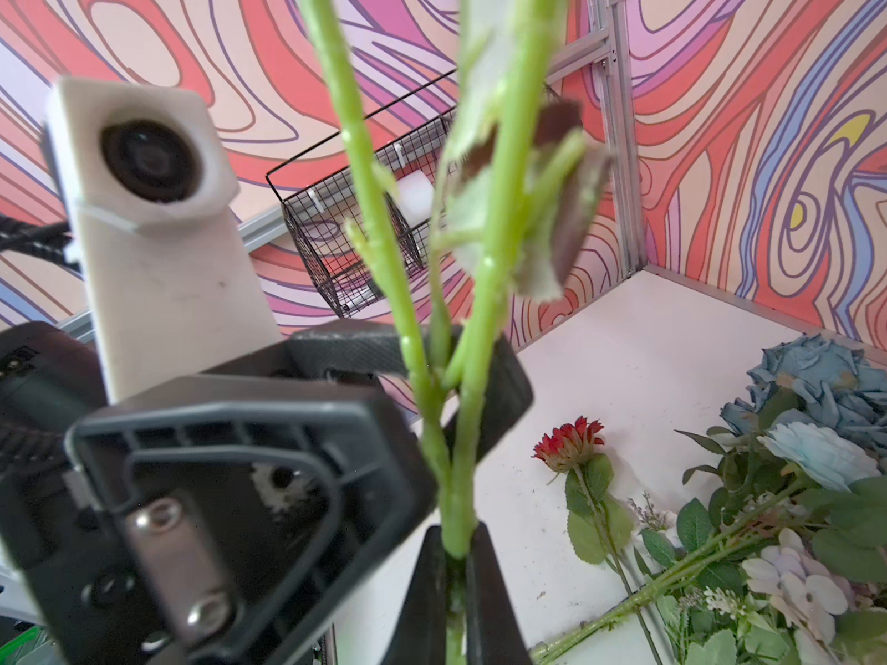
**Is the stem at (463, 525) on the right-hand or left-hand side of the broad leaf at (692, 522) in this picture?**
left

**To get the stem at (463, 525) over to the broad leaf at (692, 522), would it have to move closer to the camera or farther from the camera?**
farther

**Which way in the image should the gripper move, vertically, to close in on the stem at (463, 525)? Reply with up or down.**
up

